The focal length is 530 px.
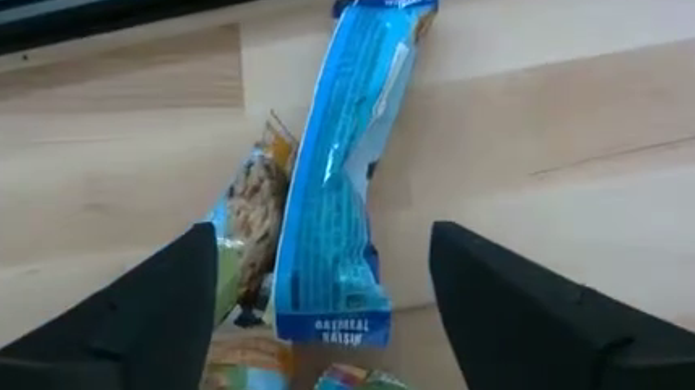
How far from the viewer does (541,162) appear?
180mm

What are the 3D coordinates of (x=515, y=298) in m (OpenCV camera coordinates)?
(0.024, 0.015, 0.081)

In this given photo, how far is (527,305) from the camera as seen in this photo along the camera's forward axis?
7.8 centimetres

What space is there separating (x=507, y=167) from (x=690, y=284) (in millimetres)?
60

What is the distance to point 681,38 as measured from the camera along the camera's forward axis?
0.187m

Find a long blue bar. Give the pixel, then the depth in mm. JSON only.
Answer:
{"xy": [339, 193], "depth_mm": 152}

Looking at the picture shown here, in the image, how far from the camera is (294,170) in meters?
0.162

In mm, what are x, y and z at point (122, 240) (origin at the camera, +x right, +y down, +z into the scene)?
(-82, 17, 185)

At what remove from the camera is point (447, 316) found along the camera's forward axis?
0.103 m

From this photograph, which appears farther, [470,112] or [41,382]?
[470,112]

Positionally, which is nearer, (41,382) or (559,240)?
(41,382)

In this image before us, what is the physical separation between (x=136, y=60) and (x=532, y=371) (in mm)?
188

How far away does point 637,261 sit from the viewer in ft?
0.554

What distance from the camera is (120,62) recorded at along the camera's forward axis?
207mm

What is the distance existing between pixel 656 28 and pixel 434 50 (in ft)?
0.242

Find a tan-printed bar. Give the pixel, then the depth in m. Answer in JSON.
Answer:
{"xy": [251, 220], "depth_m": 0.157}

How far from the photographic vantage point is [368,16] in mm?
183

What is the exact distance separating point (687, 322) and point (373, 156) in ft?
0.330

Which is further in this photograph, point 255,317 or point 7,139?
point 7,139
